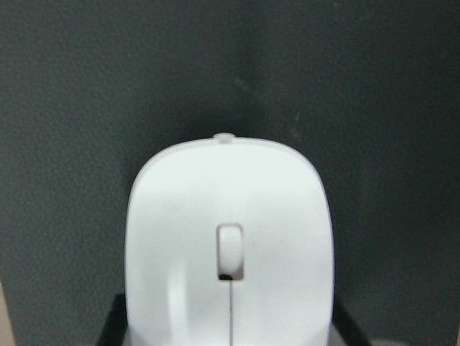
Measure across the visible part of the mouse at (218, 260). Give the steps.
Real size ~ 5.8 cm
Edges: (125, 257), (332, 265)
Size in the image = sqrt((332 - 125)**2 + (265 - 257)**2) = 207 px
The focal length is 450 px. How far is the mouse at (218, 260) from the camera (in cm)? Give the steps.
Depth = focal length * real size / size in the image = 450 * 5.8 / 207 = 12.6 cm
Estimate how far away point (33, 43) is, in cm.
13.0
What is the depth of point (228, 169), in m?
0.12
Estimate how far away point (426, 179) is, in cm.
14.7
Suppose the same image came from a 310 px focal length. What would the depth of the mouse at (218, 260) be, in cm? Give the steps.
Depth = focal length * real size / size in the image = 310 * 5.8 / 207 = 8.7 cm
